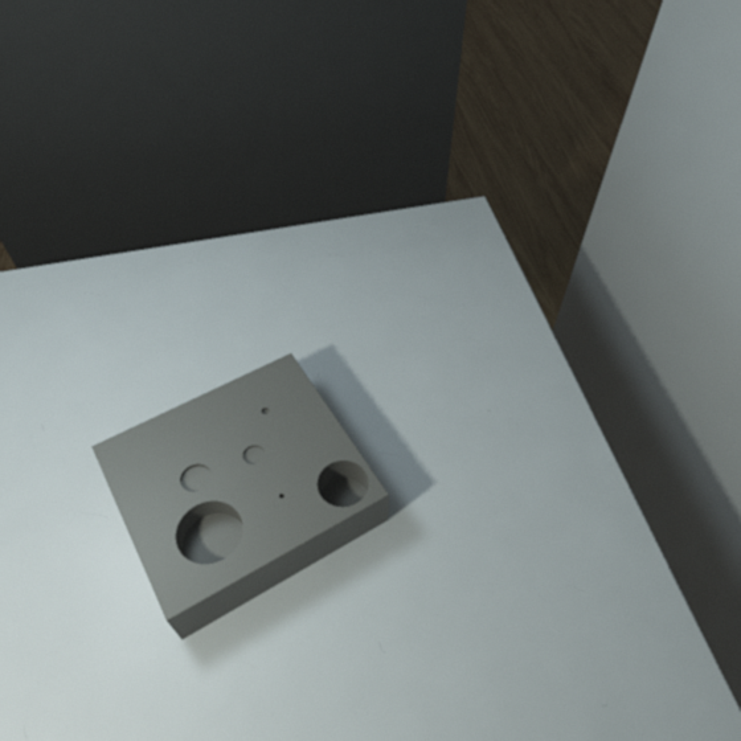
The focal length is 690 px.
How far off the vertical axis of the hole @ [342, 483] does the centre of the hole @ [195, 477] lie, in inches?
About 5 inches.
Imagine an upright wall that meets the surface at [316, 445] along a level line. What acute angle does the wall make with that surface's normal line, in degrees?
About 0°.
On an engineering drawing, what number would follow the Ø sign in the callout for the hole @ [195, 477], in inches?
About 1 inch.
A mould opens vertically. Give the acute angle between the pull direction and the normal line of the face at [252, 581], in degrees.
About 90°.
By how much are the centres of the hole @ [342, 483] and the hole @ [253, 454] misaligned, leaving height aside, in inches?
About 3 inches.
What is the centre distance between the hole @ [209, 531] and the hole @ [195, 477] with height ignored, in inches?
About 2 inches.
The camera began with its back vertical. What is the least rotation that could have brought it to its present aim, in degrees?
About 54°.
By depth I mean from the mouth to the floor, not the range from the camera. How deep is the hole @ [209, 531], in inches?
About 1 inch.
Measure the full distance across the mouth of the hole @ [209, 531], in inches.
About 2 inches.
